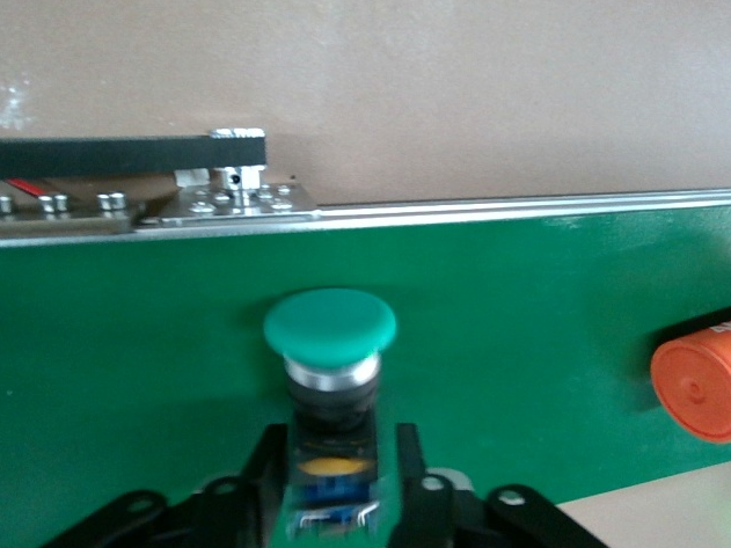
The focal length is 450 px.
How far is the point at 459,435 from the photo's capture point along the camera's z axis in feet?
0.62

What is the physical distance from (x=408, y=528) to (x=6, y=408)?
13.0 centimetres

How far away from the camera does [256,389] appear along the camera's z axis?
0.517ft

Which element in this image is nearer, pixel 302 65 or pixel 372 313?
pixel 372 313

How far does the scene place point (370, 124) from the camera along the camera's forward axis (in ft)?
0.67

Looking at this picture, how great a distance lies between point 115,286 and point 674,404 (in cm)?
23.1

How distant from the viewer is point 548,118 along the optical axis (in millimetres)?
226

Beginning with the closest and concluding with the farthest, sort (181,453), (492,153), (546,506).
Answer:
(546,506)
(181,453)
(492,153)

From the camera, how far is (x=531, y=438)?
0.656ft

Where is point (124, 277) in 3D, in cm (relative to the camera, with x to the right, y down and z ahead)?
(-7.2, 0.1, 13.4)

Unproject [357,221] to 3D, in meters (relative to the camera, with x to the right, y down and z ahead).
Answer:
(-0.003, -0.017, 0.147)

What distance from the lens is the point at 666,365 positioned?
198 millimetres

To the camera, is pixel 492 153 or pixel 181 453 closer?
pixel 181 453

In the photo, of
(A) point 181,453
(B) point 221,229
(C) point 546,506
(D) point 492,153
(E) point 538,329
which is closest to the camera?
(C) point 546,506

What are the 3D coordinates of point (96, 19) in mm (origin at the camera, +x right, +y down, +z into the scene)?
(-99, -94, 166)

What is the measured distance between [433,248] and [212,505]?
10.2cm

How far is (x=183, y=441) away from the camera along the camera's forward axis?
15.7cm

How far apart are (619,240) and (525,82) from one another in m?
0.09

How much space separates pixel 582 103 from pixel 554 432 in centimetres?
16.4

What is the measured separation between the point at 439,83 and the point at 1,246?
0.18 m

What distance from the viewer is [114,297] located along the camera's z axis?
0.14 meters

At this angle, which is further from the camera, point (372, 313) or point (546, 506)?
point (372, 313)

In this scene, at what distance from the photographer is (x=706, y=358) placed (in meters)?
0.18
